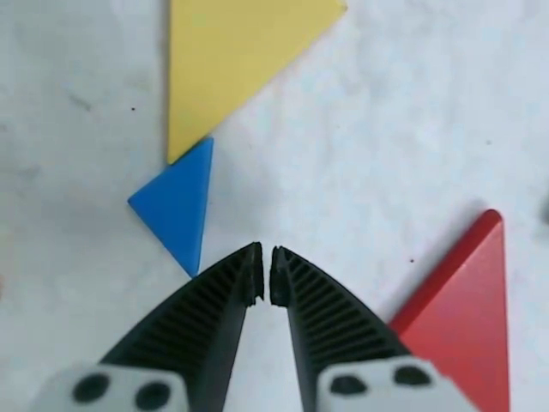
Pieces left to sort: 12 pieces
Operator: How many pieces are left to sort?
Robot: There are 12 pieces left to sort.
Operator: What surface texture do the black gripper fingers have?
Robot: Ridges or grooves
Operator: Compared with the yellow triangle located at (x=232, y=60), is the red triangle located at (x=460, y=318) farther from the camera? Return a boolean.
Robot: True
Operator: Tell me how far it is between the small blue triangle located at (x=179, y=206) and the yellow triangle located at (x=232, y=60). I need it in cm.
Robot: ~4.6 centimetres.
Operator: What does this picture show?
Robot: A gripper with two black fingers is held over a pale, smudged surface with yellow, blue and red angular pieces on it.
